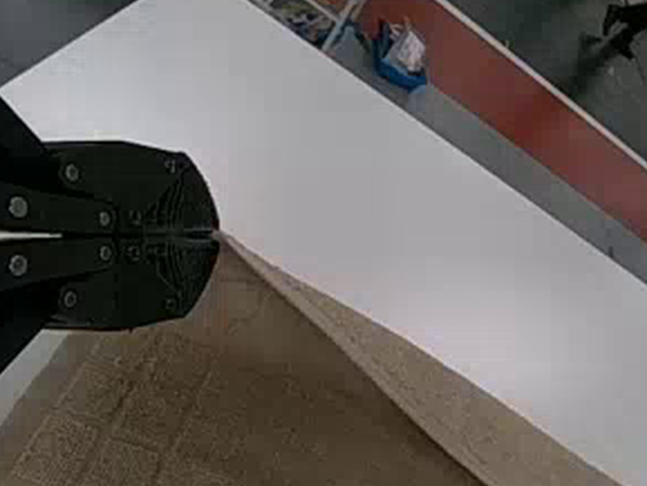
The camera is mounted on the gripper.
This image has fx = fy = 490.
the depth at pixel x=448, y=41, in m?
2.54
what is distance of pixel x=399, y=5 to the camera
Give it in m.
2.48
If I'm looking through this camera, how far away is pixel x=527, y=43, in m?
3.12
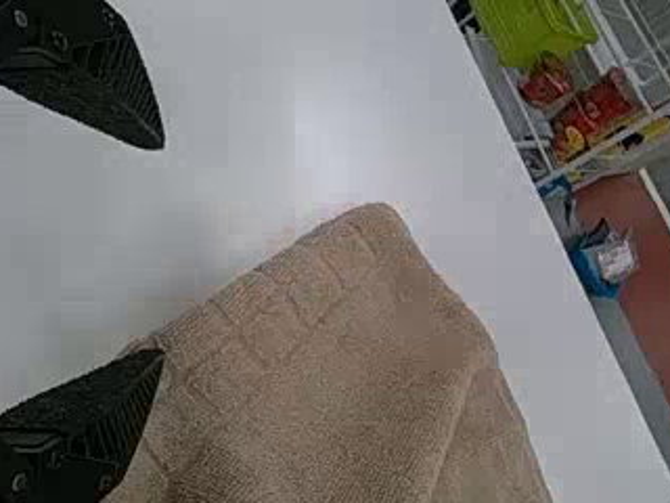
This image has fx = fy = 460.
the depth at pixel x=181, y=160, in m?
0.24
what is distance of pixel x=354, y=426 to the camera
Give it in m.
0.22
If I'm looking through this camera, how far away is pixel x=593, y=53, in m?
1.42
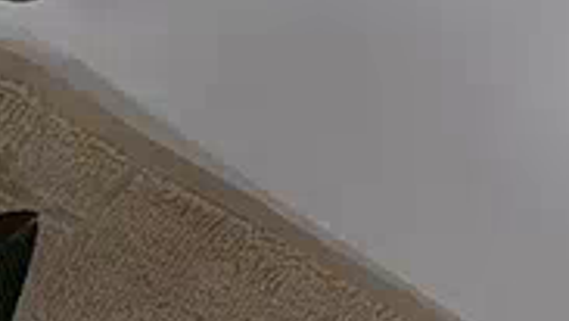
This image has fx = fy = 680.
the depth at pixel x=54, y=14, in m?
0.21
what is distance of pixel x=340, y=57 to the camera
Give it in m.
0.22
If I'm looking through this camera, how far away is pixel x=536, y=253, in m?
0.23
